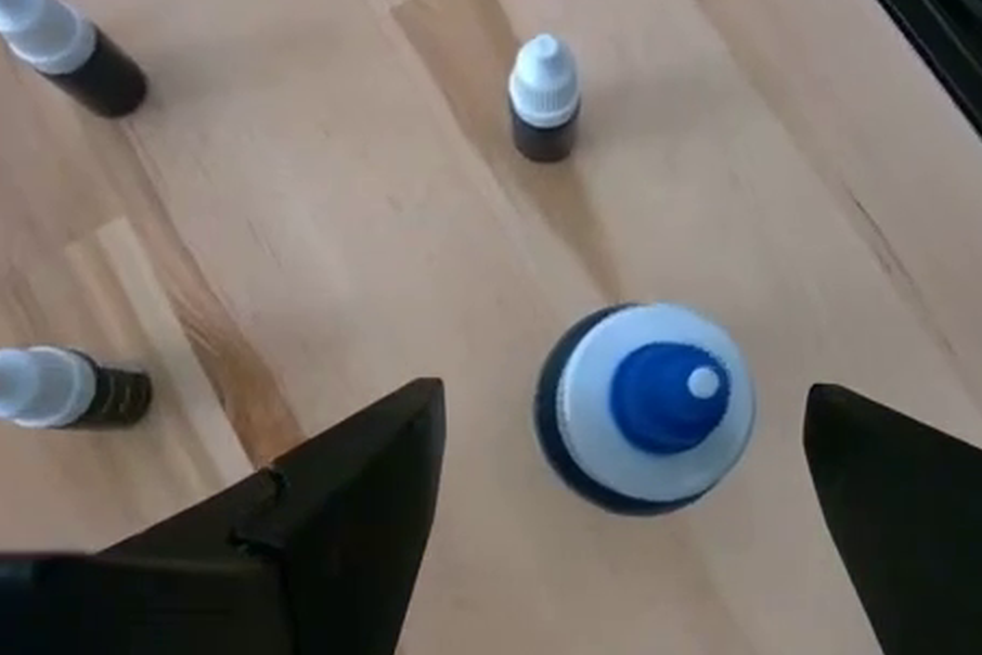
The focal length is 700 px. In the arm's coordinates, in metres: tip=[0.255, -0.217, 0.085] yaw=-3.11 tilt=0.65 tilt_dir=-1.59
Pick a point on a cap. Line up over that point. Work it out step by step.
Cap: at (543, 81)
Going straight down, the gripper lands at: (640, 420)
Offset right in the picture ≈ -0.016 m
Offset up in the picture ≈ 0.083 m
Picture right, in the arm's axes = (cos(yaw), sin(yaw)) = (cos(-3.11), sin(-3.11)) = (-1.000, -0.032)
Picture up, in the arm's axes = (-sin(yaw), cos(yaw)) = (0.032, -1.000)
Move = offset right × picture right + offset up × picture up = -0.016 × (-1.000, -0.032) + 0.083 × (0.032, -1.000) = (0.019, -0.082) m
Goal = tip + move = (0.255, -0.217) + (0.019, -0.082) = (0.274, -0.299) m
Length of the move = √(0.019² + (-0.082)²) = 0.084 m
Lined up before moving (within 0.02 m)? 0.084 ≥ 0.02, so no
